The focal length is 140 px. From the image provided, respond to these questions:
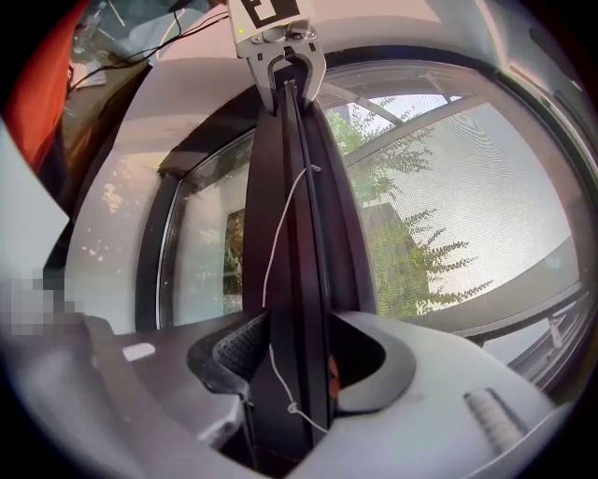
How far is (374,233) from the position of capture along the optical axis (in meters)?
0.41

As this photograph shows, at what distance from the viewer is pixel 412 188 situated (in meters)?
0.35

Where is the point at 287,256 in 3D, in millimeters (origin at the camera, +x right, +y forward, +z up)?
(-8, 108, -13)

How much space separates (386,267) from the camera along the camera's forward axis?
373 millimetres

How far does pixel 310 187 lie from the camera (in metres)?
0.12

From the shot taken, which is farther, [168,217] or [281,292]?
[168,217]

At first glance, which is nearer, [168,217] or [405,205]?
[405,205]

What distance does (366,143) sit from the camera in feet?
1.45

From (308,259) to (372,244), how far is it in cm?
37.1

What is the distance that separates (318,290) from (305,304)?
1.4 cm

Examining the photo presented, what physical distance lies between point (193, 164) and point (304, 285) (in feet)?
2.29

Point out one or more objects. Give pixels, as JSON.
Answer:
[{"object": "thin white cord", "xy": [277, 234]}]

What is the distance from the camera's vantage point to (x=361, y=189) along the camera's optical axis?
449mm

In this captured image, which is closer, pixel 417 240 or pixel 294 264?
pixel 294 264

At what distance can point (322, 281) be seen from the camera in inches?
3.91

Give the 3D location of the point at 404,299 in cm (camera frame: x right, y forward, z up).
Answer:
(30.1, 32.9, -17.0)

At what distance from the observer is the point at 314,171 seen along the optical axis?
4.84 inches

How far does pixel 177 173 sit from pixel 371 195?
821 mm
